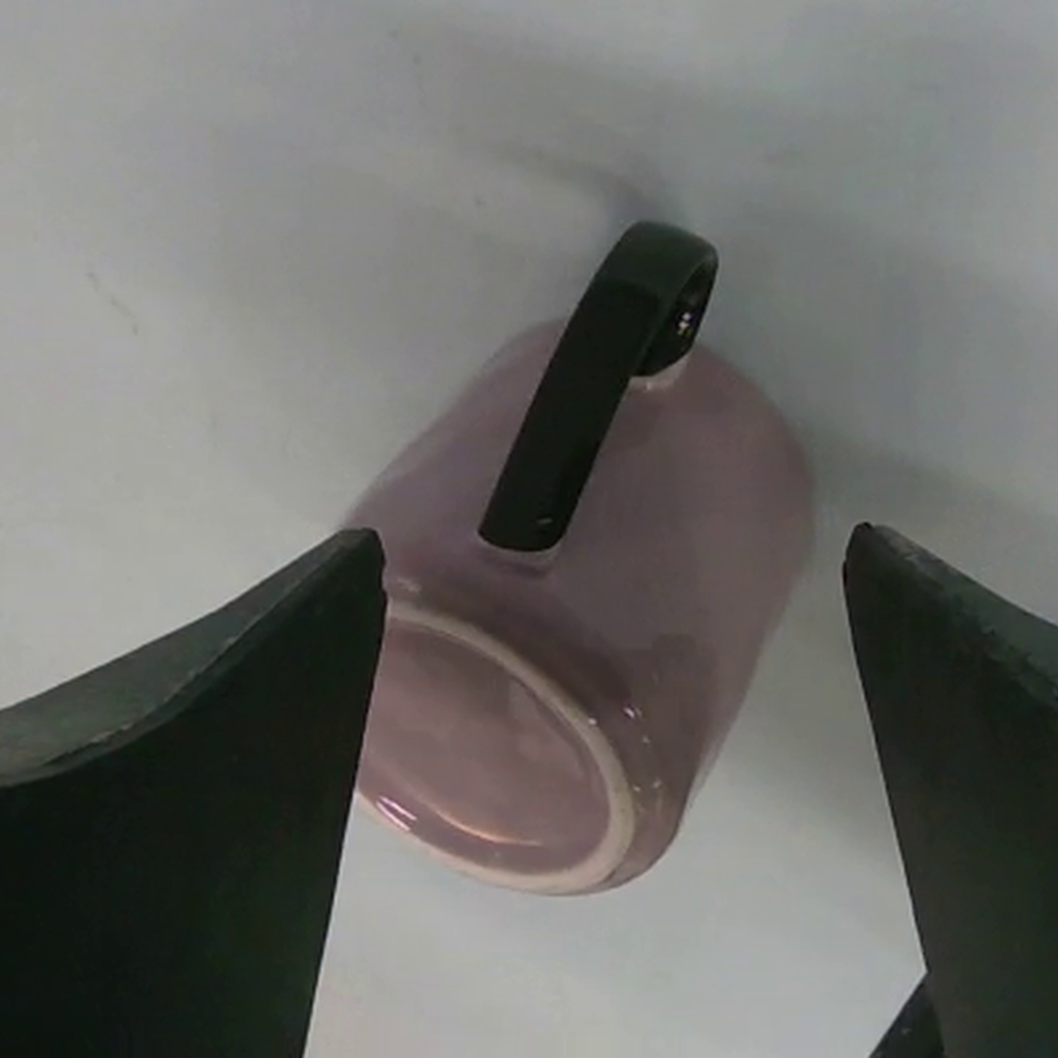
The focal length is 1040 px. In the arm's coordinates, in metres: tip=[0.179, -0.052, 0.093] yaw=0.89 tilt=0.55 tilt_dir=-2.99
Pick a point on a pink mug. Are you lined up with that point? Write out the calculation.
Pink mug: pixel (595, 529)
Going straight down, the gripper lands at: (776, 334)
Error right in the image ≈ -0.012 m
Error up in the image ≈ -0.014 m
Image right, in the arm's axes = (cos(yaw), sin(yaw)) = (cos(0.89), sin(0.89)) = (0.629, 0.777)
Image up, in the arm's axes = (-sin(yaw), cos(yaw)) = (-0.777, 0.629)
Move = error right × image right + error up × image up = -0.012 × (0.629, 0.777) + (-0.014) × (-0.777, 0.629) = (0.003, -0.018) m
Target = tip + move = (0.179, -0.052) + (0.003, -0.018) = (0.182, -0.070) m
Length of the move = √(0.003² + (-0.018)²) = 0.018 m
Lined up (within 0.02 m)? 0.018 < 0.02, so yes
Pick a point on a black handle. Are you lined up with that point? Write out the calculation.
Black handle: pixel (637, 322)
Going straight down, the gripper lands at: (776, 334)
Error right in the image ≈ -0.013 m
Error up in the image ≈ 0.016 m
Image right, in the arm's axes = (cos(yaw), sin(yaw)) = (cos(0.89), sin(0.89)) = (0.629, 0.777)
Image up, in the arm's axes = (-sin(yaw), cos(yaw)) = (-0.777, 0.629)
Move = error right × image right + error up × image up = -0.013 × (0.629, 0.777) + 0.016 × (-0.777, 0.629) = (-0.021, 0.000) m
Target = tip + move = (0.179, -0.052) + (-0.021, 0.000) = (0.158, -0.052) m
Length of the move = √((-0.021)² + 0.000²) = 0.021 m
Lined up (within 0.02 m)? 0.021 ≥ 0.02, so no
